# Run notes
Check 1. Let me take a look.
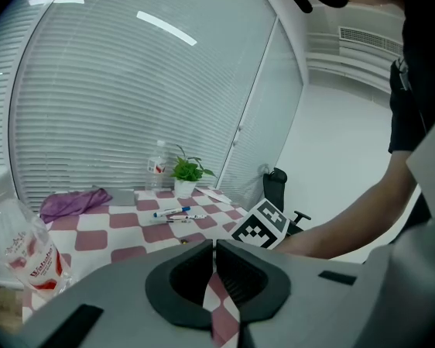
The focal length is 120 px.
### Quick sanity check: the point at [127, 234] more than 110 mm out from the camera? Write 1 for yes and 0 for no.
1

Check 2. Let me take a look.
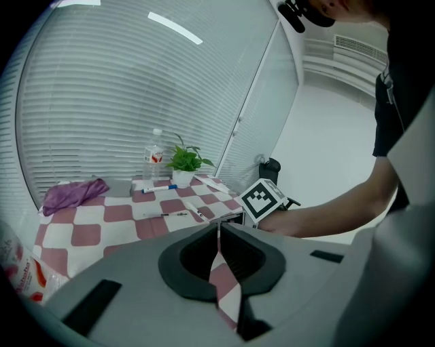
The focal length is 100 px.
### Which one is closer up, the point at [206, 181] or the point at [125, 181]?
The point at [125, 181].

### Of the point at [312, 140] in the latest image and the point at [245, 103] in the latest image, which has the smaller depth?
The point at [245, 103] in the latest image.

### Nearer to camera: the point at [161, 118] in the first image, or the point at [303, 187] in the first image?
The point at [161, 118] in the first image.

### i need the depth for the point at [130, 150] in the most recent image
349 mm.

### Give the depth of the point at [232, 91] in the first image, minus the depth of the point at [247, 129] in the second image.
-183 mm.

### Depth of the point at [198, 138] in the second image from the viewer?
551 mm.

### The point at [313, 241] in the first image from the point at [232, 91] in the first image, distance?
776 mm.

